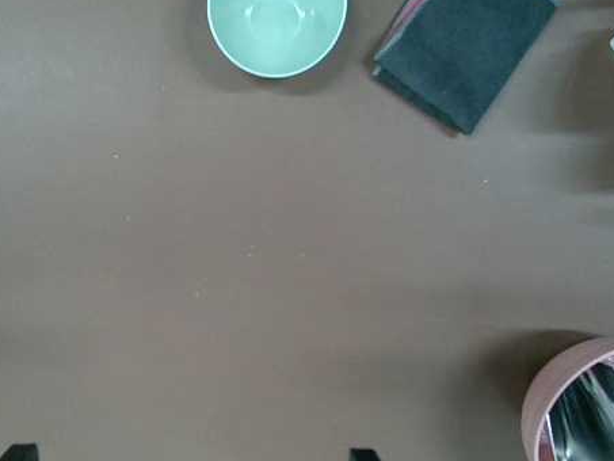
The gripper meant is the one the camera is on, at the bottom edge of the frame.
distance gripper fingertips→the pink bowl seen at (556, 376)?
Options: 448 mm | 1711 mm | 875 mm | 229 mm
448 mm
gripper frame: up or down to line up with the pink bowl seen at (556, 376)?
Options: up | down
down
